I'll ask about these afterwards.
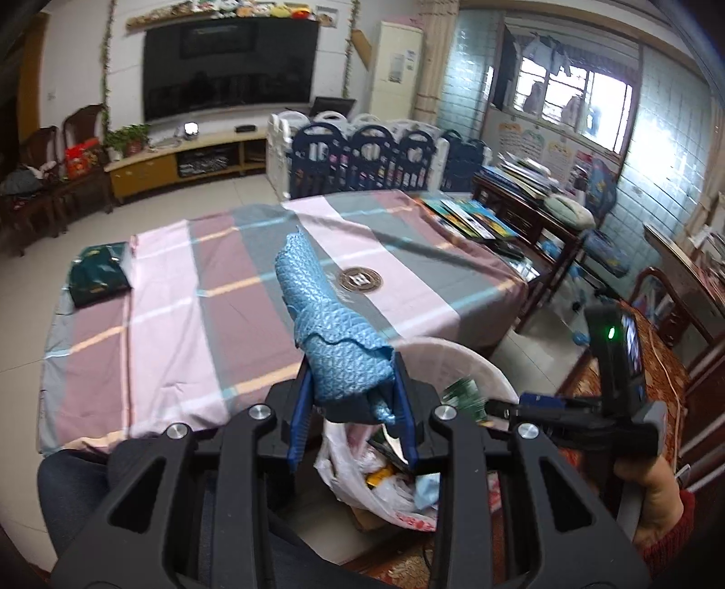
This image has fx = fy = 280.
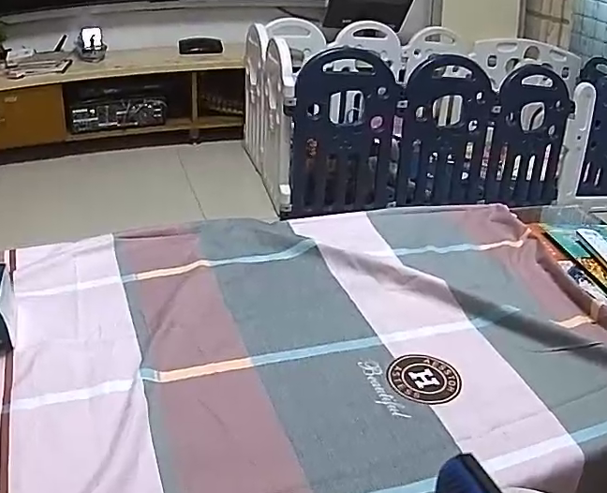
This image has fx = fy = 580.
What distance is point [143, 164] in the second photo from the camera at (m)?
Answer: 2.38
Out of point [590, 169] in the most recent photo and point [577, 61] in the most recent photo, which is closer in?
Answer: point [590, 169] in the most recent photo
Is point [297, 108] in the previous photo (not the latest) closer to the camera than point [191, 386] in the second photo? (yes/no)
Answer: No
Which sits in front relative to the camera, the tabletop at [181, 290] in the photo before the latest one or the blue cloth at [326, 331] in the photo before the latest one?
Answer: blue cloth
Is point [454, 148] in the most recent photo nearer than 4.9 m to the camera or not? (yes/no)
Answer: Yes
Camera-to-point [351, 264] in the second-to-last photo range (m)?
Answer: 0.56
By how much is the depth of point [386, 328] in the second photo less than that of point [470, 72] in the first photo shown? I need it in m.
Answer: 1.35
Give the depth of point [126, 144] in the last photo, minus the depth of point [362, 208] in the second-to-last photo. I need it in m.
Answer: 1.80
